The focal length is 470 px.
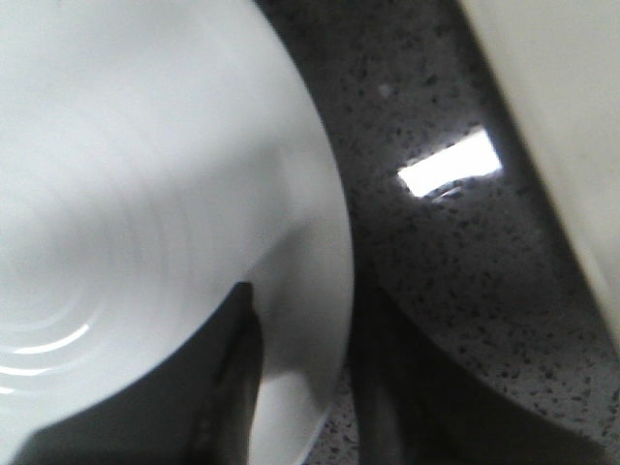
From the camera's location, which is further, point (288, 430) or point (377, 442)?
point (288, 430)

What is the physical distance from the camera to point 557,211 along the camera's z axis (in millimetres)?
110

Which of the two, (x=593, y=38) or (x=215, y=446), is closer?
(x=215, y=446)

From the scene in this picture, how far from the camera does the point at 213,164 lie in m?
0.115

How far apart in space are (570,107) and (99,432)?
107 mm

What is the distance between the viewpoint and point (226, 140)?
0.113 meters

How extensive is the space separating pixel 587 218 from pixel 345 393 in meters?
0.073

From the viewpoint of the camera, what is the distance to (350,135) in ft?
0.365

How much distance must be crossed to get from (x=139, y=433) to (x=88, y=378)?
8.0 cm

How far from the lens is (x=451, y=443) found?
0.064 metres

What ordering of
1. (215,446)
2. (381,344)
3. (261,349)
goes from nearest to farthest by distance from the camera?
(215,446) → (381,344) → (261,349)

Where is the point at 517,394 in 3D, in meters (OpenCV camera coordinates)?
(0.052, 0.047, 0.121)

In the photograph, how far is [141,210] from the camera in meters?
0.119

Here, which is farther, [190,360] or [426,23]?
[426,23]

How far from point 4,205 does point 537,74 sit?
0.132m

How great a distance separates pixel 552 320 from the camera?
116 millimetres

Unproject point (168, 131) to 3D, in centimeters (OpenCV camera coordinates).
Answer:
(-3.4, -1.9, 11.5)

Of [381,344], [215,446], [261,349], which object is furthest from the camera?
[261,349]

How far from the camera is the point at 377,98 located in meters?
0.109

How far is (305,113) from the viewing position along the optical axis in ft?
0.356

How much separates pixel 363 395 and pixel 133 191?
74 millimetres

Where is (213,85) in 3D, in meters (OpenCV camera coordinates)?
(-0.023, -0.029, 0.111)

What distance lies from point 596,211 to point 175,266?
10.1 cm
